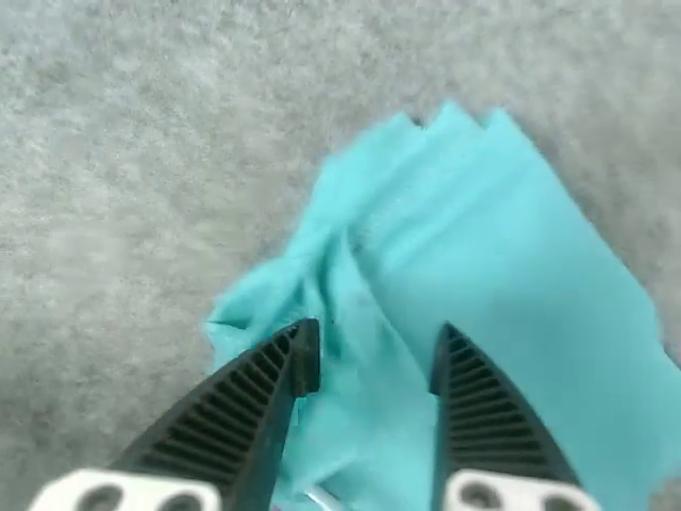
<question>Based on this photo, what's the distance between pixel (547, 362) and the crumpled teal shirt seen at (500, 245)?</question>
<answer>about 4.3 centimeters</answer>
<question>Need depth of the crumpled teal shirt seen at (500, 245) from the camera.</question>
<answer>about 16.0 centimeters</answer>
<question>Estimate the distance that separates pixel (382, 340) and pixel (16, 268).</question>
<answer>about 14.0 centimeters</answer>
